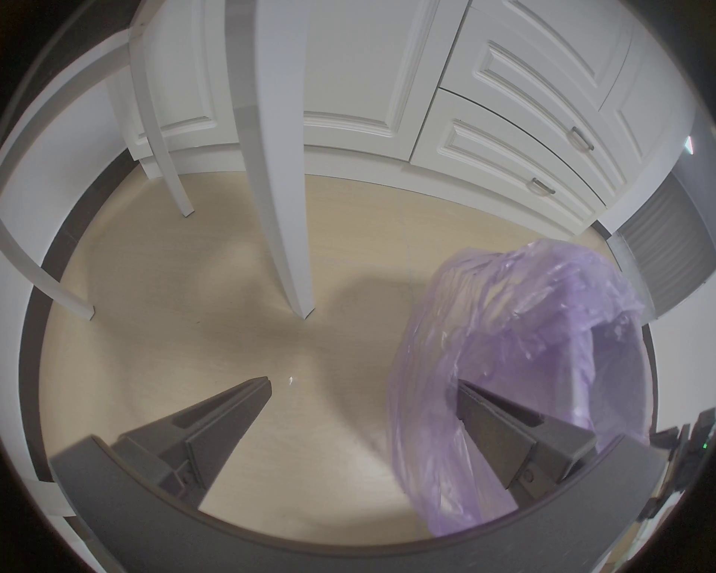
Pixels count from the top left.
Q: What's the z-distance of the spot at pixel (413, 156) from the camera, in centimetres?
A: About 38.2 cm.
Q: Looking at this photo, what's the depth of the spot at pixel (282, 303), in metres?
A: Its depth is about 0.288 m.
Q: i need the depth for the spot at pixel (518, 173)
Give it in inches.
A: Its depth is about 14.5 in.
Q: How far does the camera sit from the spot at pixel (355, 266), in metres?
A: Looks like 0.342 m.
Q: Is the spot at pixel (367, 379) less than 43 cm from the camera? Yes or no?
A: yes
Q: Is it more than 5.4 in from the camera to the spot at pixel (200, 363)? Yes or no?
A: yes
